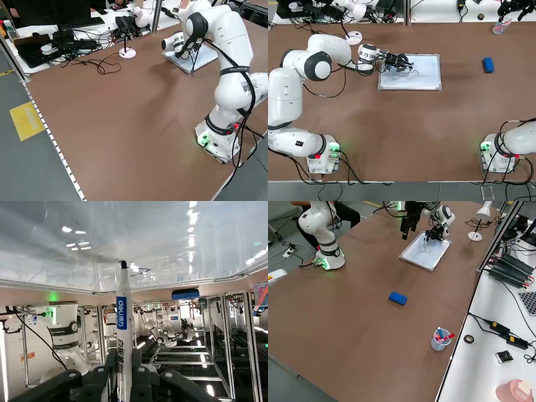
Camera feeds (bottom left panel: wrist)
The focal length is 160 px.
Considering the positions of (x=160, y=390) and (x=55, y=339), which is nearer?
(x=160, y=390)

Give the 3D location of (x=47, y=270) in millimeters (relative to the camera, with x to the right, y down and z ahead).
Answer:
(-86, -33, 161)

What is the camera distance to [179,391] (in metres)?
0.089

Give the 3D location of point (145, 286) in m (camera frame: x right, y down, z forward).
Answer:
(0.021, -0.035, 0.333)

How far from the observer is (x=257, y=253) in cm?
17.0

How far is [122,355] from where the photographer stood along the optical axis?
134 mm

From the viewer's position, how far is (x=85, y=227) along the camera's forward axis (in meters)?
0.090

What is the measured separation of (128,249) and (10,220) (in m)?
0.076

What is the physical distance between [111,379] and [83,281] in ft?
0.506

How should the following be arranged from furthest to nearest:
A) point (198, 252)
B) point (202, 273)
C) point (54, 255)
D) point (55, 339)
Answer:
point (55, 339) > point (202, 273) > point (198, 252) > point (54, 255)

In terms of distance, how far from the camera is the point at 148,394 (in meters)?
0.077

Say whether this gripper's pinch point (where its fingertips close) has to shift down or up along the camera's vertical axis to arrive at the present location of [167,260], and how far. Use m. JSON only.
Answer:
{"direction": "up", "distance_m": 0.096}

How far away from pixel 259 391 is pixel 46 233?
55.59 inches

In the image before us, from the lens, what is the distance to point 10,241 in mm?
96

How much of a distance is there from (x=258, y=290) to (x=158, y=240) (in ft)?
2.594

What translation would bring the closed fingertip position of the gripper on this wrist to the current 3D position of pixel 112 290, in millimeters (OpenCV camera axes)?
(-42, -80, 206)

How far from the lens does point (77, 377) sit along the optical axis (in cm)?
10.2

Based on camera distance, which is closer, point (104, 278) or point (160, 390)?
point (160, 390)

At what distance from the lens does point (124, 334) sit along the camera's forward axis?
132mm

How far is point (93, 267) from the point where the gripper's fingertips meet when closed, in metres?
0.096

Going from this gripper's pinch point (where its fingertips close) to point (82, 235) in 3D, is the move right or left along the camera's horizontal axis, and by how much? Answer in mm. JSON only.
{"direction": "left", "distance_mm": 24}

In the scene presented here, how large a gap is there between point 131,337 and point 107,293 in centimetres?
25.0

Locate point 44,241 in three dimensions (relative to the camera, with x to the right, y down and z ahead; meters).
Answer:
(-0.057, -0.039, 0.101)

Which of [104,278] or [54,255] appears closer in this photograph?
[54,255]

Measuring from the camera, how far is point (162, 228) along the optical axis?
0.100 metres

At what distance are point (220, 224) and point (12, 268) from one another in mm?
167

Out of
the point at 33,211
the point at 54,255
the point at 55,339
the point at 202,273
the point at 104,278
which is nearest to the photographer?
the point at 33,211
